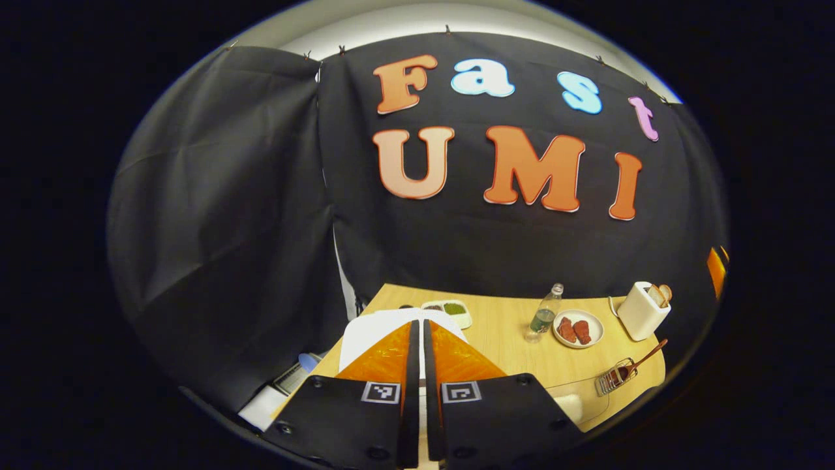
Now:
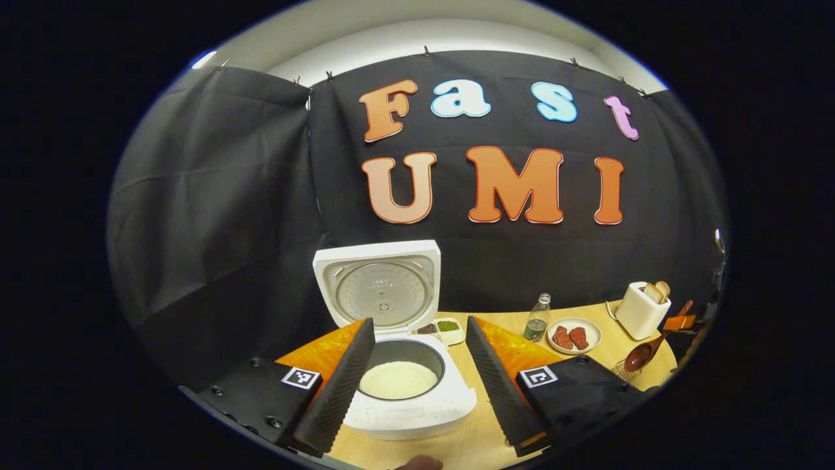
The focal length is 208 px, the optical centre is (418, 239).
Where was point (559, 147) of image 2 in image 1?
[582, 137]
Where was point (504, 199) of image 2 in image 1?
[522, 182]
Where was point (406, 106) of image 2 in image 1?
[424, 80]
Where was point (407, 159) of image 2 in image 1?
[422, 133]
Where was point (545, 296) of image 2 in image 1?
[558, 287]
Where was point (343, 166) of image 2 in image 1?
[352, 137]
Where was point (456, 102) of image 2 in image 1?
[478, 80]
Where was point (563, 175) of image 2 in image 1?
[584, 164]
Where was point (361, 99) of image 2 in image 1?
[376, 71]
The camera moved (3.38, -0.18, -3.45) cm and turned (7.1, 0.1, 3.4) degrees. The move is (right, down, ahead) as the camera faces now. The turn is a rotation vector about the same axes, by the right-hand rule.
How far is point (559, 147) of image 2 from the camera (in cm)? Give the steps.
In image 1: (582, 137)
Lens distortion: too large to triangulate
Depth by eye: about 54.7 cm
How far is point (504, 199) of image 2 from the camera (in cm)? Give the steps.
In image 1: (522, 182)
Lens distortion: too large to triangulate
Depth by eye: about 65.0 cm
